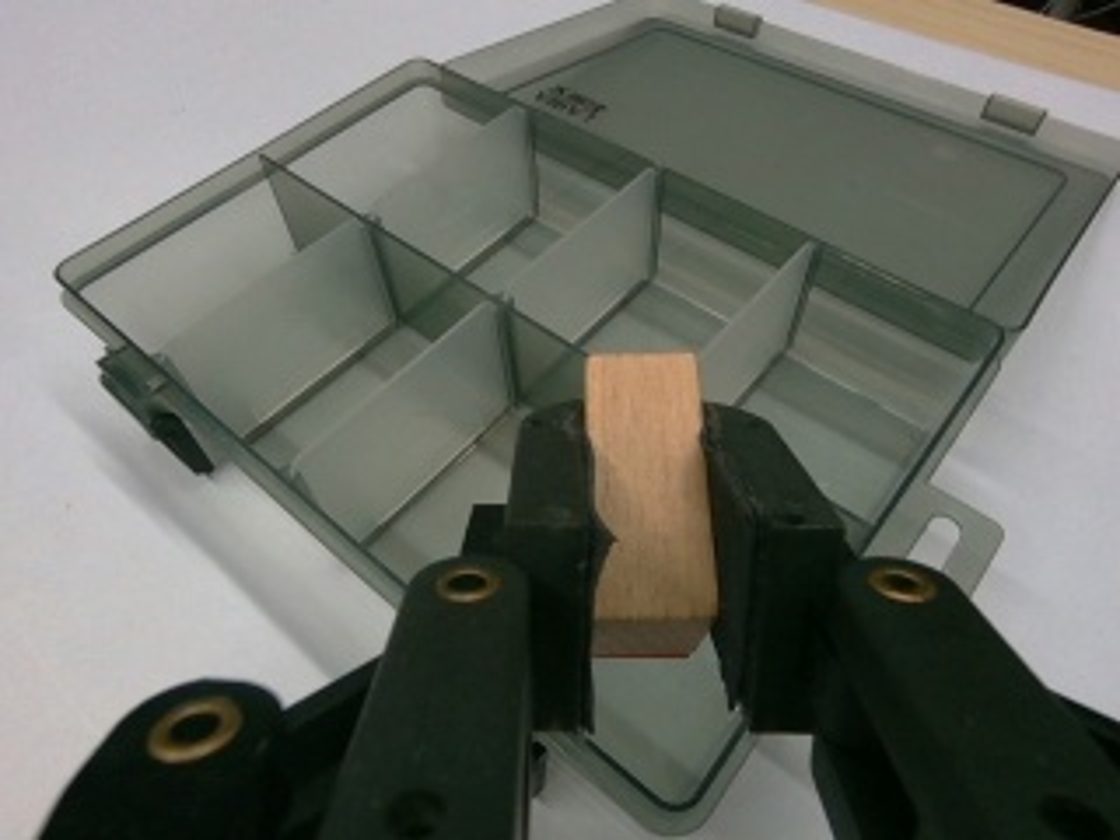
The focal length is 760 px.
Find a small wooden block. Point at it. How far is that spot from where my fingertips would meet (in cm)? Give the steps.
Where the fingertips would meet: pixel (633, 463), depth ≈ 11.2 cm
Small wooden block: pixel (645, 502), depth ≈ 8.7 cm
Forward = object depth − fingertip depth = 8.7 − 11.2 = -2.5 cm
Right of the fingertips ≈ -0.1 cm
Down from the fingertips ≈ 0.3 cm
Distance = √(forward² + right² + down²) = √((-2.5)² + (-0.1)² + 0.3²) = 2.5 cm
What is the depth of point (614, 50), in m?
0.31
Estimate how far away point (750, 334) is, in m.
0.18
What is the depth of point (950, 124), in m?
0.28
